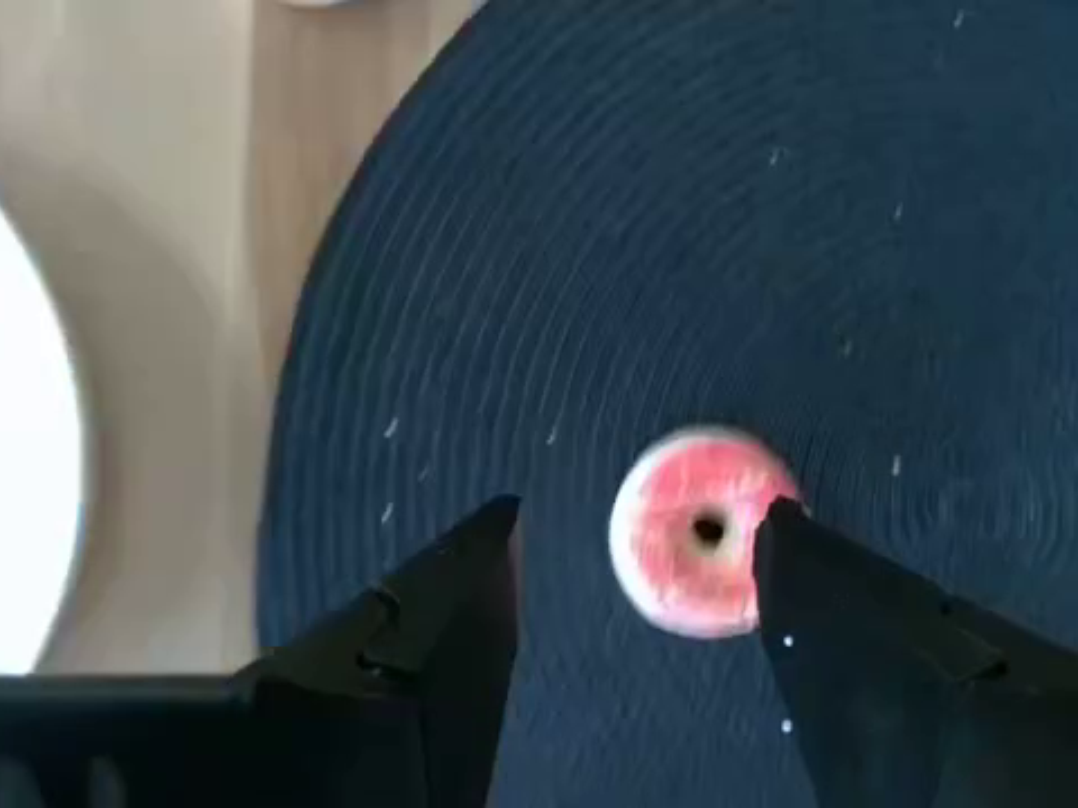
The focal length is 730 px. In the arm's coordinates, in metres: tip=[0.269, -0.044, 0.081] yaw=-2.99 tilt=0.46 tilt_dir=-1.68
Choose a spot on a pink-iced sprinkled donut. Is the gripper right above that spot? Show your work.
Pink-iced sprinkled donut: pixel (706, 481)
Spot straight below the gripper: (607, 521)
Offset right in the picture ≈ 0.020 m
Offset up in the picture ≈ 0.008 m
Picture right, in the arm's axes = (cos(yaw), sin(yaw)) = (cos(-2.99), sin(-2.99)) = (-0.989, -0.151)
Picture up, in the arm's axes = (-sin(yaw), cos(yaw)) = (0.151, -0.989)
Move = offset right × picture right + offset up × picture up = 0.020 × (-0.989, -0.151) + 0.008 × (0.151, -0.989) = (-0.019, -0.011) m
Goal = tip + move = (0.269, -0.044) + (-0.019, -0.011) = (0.250, -0.055) m
Length of the move = √((-0.019)² + (-0.011)²) = 0.022 m
Lined up (within 0.02 m)? 0.022 ≥ 0.02, so no
